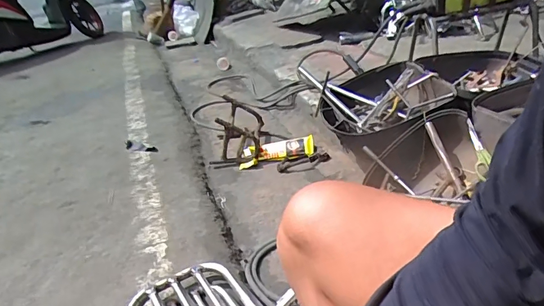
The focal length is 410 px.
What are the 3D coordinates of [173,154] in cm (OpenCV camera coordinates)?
(-40.5, 0.8, 168.2)

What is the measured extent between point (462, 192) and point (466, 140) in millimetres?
197

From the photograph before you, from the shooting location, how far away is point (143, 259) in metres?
1.127

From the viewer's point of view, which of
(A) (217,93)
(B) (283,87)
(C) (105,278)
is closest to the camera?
(C) (105,278)

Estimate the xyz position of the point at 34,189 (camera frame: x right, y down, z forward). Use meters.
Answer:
(-0.904, 0.140, 1.561)

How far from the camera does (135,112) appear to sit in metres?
2.125

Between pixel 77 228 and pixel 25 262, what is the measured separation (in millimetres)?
181

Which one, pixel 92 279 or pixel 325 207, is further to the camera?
pixel 92 279

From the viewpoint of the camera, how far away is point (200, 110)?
7.024 ft

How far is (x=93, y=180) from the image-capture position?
156.8cm

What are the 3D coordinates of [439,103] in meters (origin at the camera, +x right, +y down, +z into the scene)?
(0.490, -0.146, 1.203)

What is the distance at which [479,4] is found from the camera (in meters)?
1.511

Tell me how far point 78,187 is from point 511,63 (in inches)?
63.49

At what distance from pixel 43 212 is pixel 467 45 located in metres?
2.083

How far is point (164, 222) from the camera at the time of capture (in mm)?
1265

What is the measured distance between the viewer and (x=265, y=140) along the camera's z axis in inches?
65.72

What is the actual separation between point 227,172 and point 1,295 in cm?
80.3

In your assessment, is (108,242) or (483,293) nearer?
(483,293)

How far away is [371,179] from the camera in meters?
1.021

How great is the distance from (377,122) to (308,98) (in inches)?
22.02

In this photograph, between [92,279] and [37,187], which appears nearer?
[92,279]

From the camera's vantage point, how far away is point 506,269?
31.9cm

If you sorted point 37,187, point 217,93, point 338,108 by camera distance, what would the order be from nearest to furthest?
point 338,108 < point 37,187 < point 217,93
